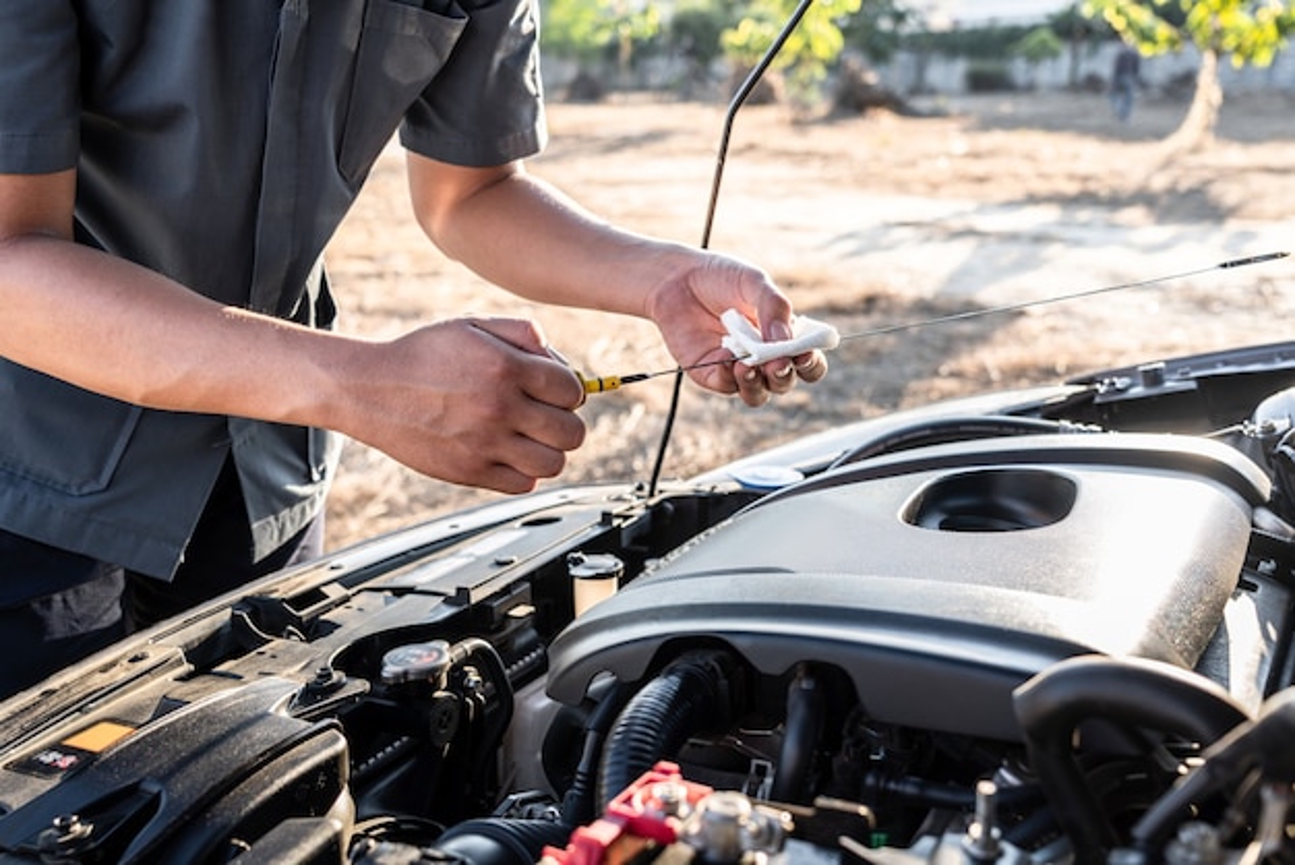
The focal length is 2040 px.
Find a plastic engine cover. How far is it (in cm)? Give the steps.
Position in the image: (952, 572)
Opposite edges: (561, 634), (1244, 528)
Apparent span = sqrt((1244 - 561)^2 + (634 - 528)^2) = 691 px
Actual span ≈ 37.4 cm
Depth = focal length * actual span / apparent span = 2040 * 37.4 / 691 = 110.4 cm
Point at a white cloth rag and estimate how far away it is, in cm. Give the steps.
Position in the image: (778, 348)
Opposite edges: (720, 340), (838, 338)
Apparent span = sqrt((838 - 720)^2 + (340 - 338)^2) = 118 px
Actual span ≈ 7.7 cm
Depth = focal length * actual span / apparent span = 2040 * 7.7 / 118 = 133.1 cm
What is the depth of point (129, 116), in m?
1.301
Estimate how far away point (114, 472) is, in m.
1.375
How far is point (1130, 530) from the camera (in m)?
1.120
